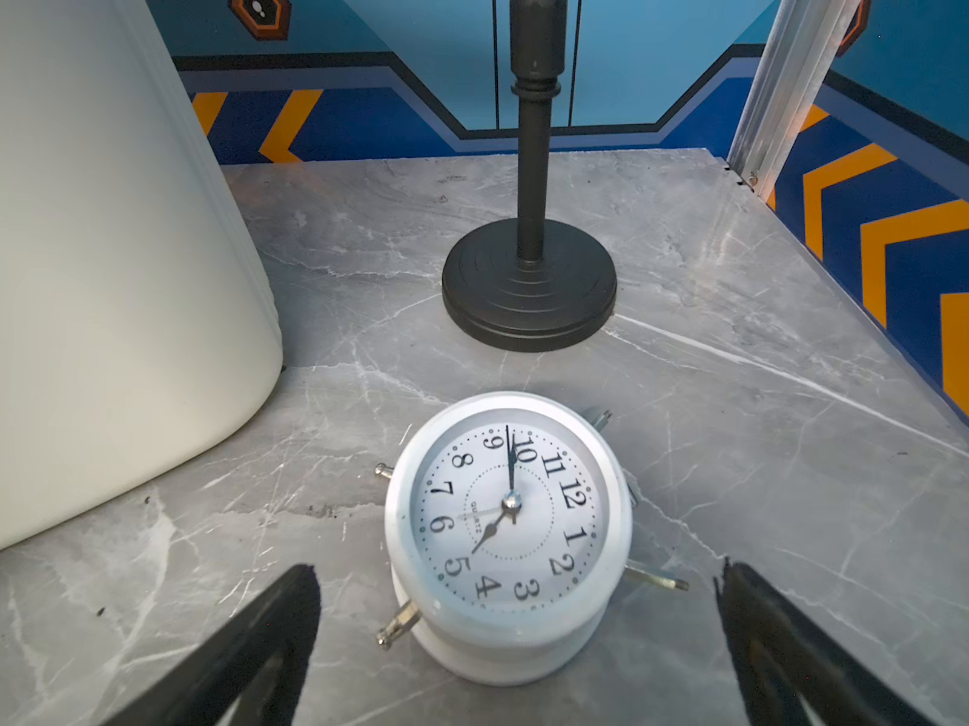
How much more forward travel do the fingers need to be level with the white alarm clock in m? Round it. Around 0.04 meters
